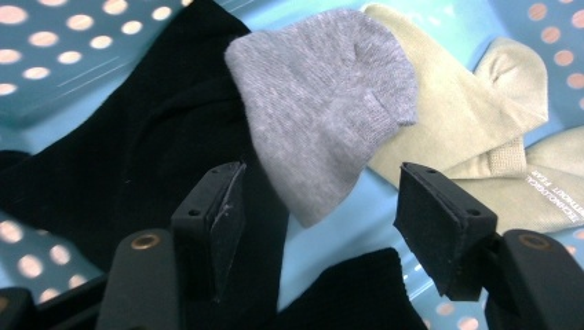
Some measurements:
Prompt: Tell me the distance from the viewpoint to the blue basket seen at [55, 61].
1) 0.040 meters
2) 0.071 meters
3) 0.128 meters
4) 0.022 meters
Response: 3) 0.128 meters

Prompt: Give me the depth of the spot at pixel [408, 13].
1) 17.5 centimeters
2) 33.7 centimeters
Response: 1) 17.5 centimeters

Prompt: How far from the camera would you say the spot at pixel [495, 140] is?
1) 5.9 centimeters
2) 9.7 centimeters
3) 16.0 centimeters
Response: 3) 16.0 centimeters

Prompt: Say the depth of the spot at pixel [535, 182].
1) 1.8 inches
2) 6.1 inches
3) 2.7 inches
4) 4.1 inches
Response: 2) 6.1 inches

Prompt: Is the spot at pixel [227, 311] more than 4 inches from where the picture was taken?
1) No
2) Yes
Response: 2) Yes

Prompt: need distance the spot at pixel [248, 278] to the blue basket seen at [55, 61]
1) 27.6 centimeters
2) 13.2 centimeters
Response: 2) 13.2 centimeters

